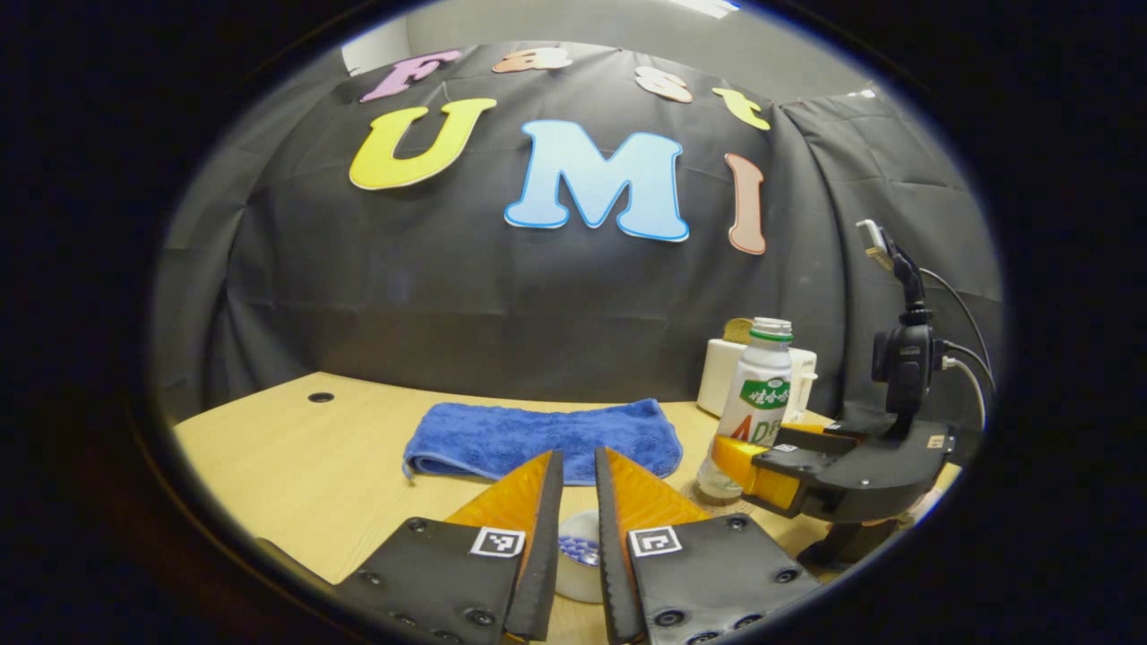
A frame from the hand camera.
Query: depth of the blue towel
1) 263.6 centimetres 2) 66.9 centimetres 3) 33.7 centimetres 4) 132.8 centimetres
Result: 3
